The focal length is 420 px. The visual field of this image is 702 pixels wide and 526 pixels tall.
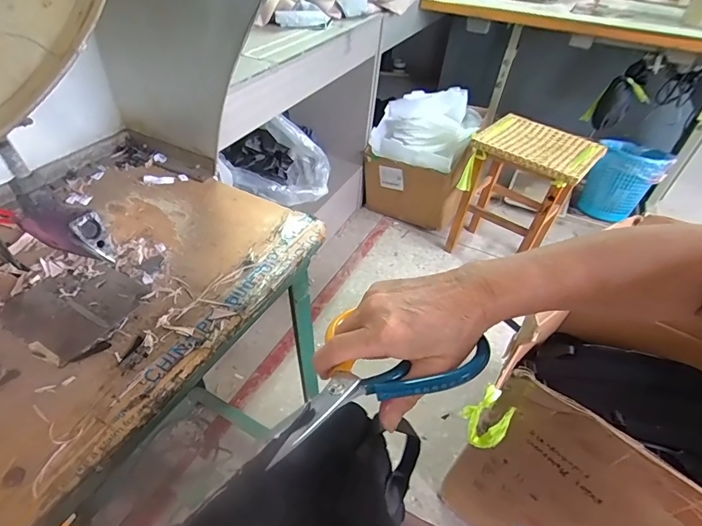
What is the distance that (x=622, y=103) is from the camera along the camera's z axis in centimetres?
160.8

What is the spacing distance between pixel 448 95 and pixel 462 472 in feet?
4.955

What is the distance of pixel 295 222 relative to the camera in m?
0.501

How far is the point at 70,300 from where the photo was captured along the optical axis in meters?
0.373

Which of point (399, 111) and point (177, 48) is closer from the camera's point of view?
point (177, 48)

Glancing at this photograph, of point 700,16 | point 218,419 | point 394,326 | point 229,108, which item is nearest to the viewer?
point 394,326

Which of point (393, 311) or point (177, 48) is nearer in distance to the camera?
point (393, 311)

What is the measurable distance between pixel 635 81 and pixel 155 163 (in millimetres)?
1659

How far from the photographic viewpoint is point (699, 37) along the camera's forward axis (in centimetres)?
138.1

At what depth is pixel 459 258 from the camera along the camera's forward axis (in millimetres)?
1744

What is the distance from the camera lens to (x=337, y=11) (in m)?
1.301

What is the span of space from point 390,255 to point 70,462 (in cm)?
150.2

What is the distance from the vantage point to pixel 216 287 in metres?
0.407

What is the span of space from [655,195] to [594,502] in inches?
69.76

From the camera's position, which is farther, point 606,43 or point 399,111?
point 399,111

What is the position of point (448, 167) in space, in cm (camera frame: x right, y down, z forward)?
(35.8, -35.4, 159.9)

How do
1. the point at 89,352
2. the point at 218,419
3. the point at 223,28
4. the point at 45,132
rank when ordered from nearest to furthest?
the point at 89,352
the point at 223,28
the point at 45,132
the point at 218,419

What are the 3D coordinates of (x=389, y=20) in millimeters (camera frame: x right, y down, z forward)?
(121, -812, 1444)

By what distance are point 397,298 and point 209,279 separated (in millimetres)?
215

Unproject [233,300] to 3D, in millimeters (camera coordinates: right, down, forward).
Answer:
(-116, 37, 397)

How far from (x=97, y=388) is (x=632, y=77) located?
72.69 inches

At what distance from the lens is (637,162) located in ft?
5.814

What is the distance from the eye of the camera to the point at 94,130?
0.557 meters
